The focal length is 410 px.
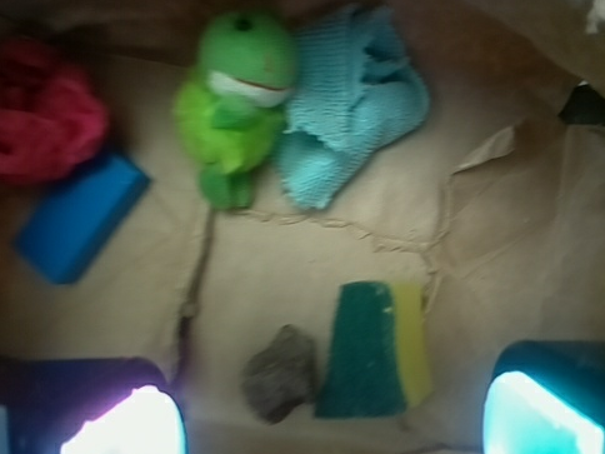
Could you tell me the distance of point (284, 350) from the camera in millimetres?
166

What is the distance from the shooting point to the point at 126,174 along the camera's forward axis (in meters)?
0.17

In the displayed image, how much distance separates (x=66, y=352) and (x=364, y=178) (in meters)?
0.15

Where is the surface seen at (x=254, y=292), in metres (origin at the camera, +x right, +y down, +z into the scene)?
(-0.021, 0.028, 0.181)

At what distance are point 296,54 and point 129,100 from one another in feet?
0.28

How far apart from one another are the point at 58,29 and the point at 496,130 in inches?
7.43

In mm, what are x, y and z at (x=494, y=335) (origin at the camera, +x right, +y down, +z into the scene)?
(82, 46, 171)

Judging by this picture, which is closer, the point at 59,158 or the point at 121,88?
the point at 59,158

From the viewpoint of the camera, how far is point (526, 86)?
6.54 inches

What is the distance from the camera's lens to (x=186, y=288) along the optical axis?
0.567ft

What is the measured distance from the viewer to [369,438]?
0.572 feet

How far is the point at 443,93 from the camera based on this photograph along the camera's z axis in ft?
0.57

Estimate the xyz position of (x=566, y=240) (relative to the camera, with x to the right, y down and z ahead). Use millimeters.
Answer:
(109, 5, 163)

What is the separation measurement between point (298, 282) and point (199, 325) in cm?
4.7

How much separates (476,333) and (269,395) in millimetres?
91

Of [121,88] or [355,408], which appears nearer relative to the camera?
[355,408]

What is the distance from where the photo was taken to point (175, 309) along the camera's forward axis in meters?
0.17

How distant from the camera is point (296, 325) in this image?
0.591ft

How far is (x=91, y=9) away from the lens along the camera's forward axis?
6.14 inches

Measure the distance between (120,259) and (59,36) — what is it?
9.9cm
